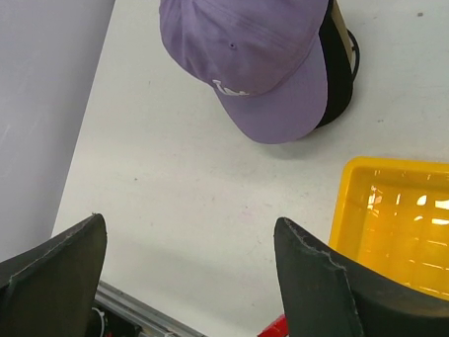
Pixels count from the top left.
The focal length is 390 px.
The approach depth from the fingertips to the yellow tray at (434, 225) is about 5.8 in.
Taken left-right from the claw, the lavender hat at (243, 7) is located 1.6 in right.
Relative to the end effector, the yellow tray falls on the right.
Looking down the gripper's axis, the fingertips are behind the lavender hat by 10.9 in.
